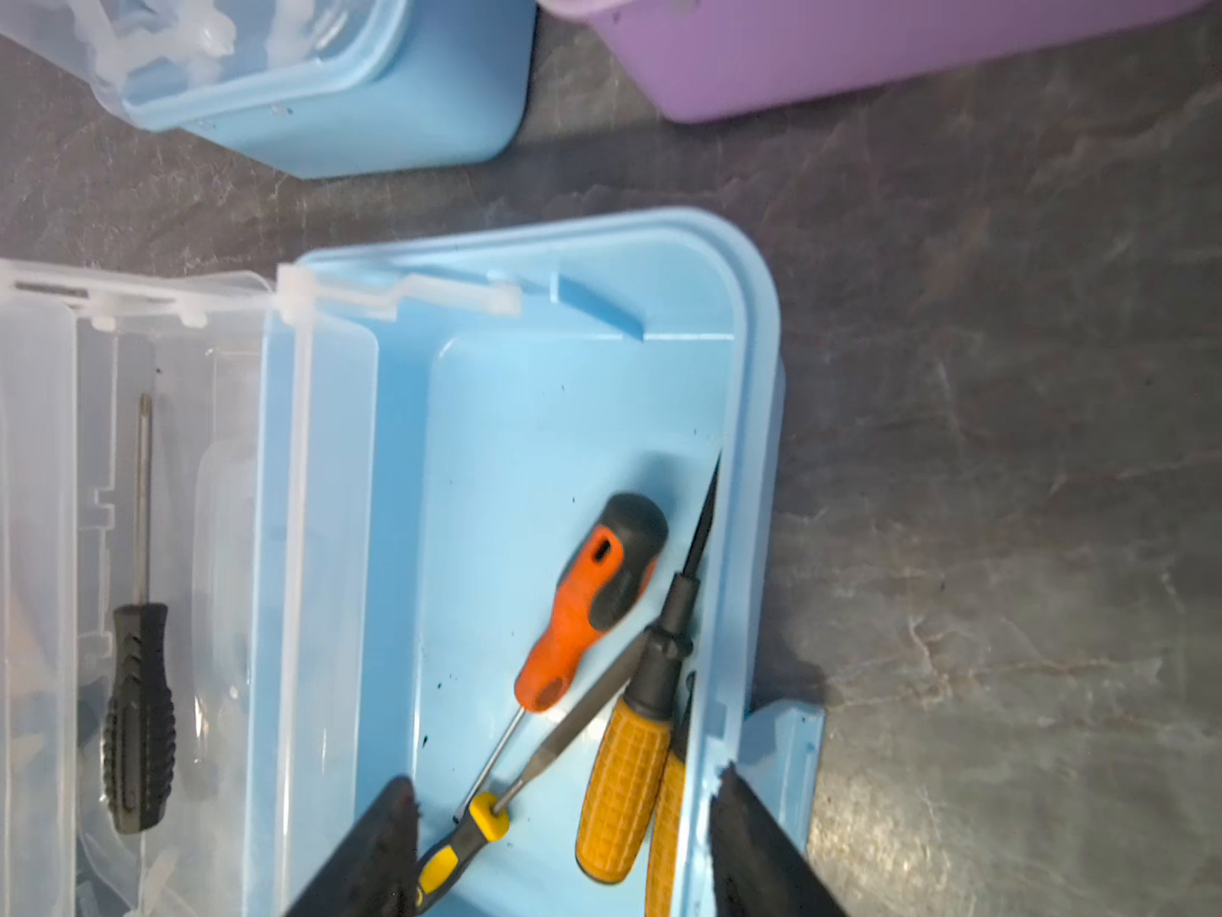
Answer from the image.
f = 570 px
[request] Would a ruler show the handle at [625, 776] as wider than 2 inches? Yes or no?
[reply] No
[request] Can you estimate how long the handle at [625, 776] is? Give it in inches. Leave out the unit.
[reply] 2.3
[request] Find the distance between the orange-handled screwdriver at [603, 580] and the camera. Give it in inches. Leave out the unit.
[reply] 7.2
